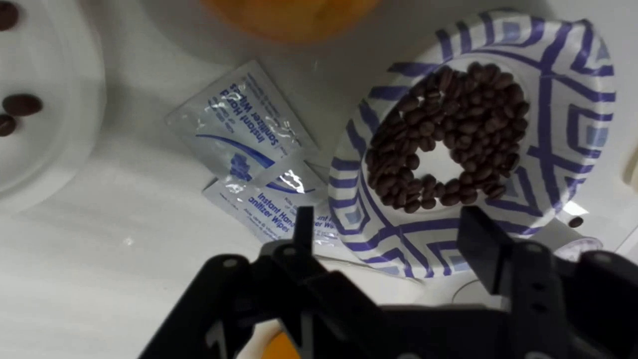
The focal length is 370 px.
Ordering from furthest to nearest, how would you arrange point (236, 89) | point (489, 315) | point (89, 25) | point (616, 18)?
point (616, 18), point (236, 89), point (89, 25), point (489, 315)

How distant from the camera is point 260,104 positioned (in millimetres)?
172

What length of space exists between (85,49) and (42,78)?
0.084ft

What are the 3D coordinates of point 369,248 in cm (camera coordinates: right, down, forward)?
(2.5, 3.5, 19.3)

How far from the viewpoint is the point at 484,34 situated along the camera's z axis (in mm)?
142

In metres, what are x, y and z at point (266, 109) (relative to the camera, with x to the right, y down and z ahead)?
(-0.026, -0.034, 0.174)

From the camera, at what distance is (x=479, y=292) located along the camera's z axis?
29.6 centimetres

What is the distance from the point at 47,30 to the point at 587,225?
0.36 meters

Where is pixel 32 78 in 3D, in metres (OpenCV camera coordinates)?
(-0.114, -0.041, 0.144)

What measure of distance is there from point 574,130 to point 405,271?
118 mm

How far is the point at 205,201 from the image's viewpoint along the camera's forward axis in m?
0.20

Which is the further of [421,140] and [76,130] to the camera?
[421,140]

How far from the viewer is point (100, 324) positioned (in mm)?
229

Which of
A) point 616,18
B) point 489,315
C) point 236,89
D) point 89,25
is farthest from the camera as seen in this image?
point 616,18

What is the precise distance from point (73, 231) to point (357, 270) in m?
0.17

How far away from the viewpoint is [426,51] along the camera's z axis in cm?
14.0

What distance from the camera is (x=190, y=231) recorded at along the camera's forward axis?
20.4 cm

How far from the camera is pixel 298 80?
17.1 centimetres

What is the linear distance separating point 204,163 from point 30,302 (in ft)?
0.44

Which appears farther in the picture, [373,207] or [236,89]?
[373,207]

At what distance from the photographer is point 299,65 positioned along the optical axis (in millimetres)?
167

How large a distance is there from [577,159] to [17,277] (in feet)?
1.01
